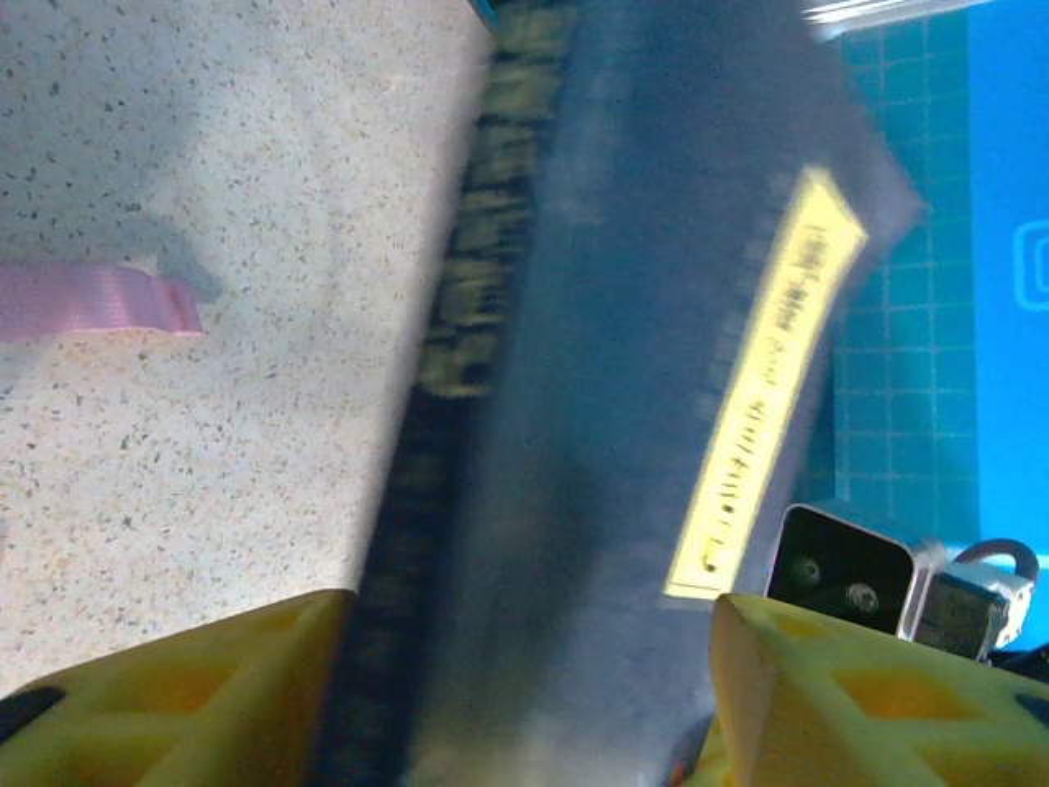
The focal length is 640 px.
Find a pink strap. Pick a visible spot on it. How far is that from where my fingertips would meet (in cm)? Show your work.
Where the fingertips would meet: at (533, 627), depth ~ 9.3 cm
Pink strap: at (49, 299), depth ~ 22.5 cm
Ahead = object depth - fingertip depth = 22.5 - 9.3 = 13.2 cm
Right of the fingertips ~ -17.1 cm
Down from the fingertips ~ -6.8 cm
Distance = sqrt(ahead**2 + right**2 + down**2) = sqrt(13.2**2 + (-17.1)**2 + (-6.8)**2) = 22.6 cm
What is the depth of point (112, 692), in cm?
6.4
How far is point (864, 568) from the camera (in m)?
0.19
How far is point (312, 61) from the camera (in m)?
0.36
